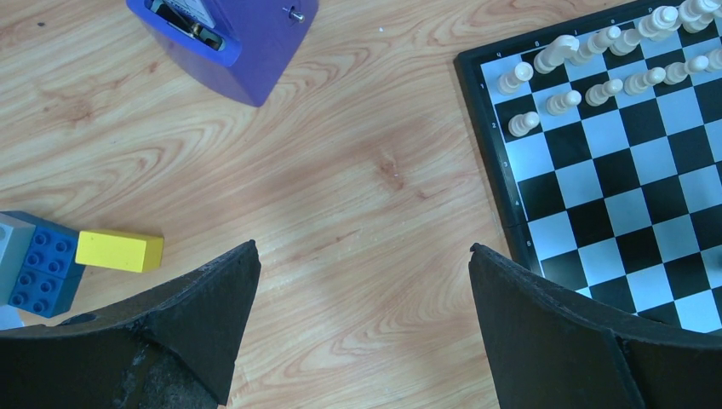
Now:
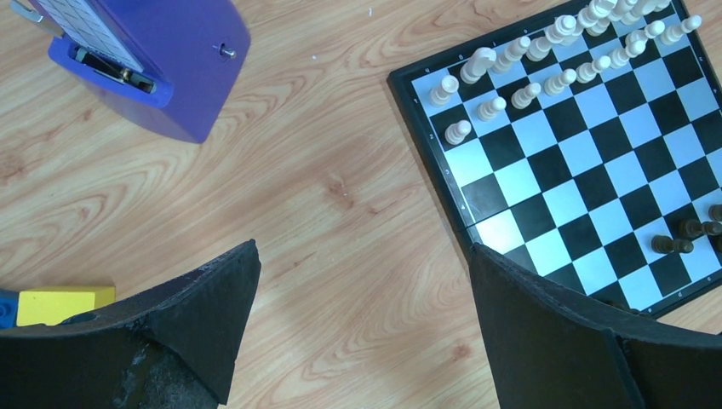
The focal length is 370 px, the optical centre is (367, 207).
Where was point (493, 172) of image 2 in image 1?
[554, 170]
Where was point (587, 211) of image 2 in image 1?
[651, 224]
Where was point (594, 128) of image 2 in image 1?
[674, 135]
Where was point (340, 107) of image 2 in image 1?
[401, 85]
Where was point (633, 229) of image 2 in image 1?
[699, 249]
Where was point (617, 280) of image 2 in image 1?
[673, 301]
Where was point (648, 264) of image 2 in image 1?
[711, 289]
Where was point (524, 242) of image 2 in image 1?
[577, 247]
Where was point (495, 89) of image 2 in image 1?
[569, 82]
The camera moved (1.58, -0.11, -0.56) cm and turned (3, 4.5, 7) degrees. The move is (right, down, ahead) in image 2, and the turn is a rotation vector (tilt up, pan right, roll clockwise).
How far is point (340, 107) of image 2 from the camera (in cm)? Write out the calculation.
Same point in image 1: (401, 85)
Lens distortion: small
Corrected for the turn = (401, 85) rotated by (-3, -4.5, -7) degrees = (358, 105)
Shift in x = 358 − 340 = 18 px
Pixels from centre = 358 − 367 = -9 px
Depth = (focal length × move right − pixels from centre × move ahead) / shift = (370 × 1.58 − (-9) × (-0.56)) / 18 = (584.6 − 5.04) / 18 = 579.56 / 18 = 32.2 cm
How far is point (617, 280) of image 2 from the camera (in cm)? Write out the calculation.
Same point in image 1: (673, 301)
Lens distortion: small
Corrected for the turn = (673, 301) rotated by (-3, -4.5, -7) degrees = (640, 281)
Shift in x = 640 − 617 = 23 px
Pixels from centre = 640 − 367 = 273 px
Depth = (focal length × move right − pixels from centre × move ahead) / shift = (370 × 1.58 − 273 × (-0.56)) / 23 = (584.6 − (-152.88)) / 23 = 737.48 / 23 = 32.1 cm
